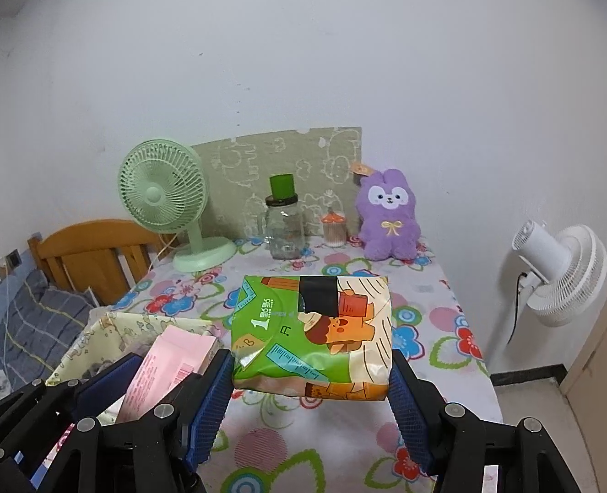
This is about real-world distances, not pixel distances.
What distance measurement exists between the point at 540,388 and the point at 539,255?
91.2 cm

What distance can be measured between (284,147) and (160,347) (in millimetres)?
619

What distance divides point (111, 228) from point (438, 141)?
1.01 metres

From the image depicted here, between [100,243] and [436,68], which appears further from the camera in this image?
[100,243]

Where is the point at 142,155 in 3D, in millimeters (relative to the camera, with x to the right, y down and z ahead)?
(-324, -195, 488)

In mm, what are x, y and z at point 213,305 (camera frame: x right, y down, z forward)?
(-170, 108, 500)

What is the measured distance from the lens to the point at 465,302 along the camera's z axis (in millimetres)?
772

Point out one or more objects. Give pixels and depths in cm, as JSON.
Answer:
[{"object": "tissues", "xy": [311, 335], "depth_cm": 10.7}]

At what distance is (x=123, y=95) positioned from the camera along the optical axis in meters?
0.64

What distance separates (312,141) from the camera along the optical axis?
0.66m

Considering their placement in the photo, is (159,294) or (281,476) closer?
(281,476)

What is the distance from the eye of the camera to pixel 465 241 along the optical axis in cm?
69.6

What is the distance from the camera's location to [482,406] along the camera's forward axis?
24.5cm

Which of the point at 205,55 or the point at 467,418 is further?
the point at 205,55

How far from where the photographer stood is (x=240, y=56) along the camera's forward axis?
0.58 metres

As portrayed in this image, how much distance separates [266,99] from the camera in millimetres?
629

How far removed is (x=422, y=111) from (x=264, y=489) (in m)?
0.76

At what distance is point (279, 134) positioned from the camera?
2.180 ft
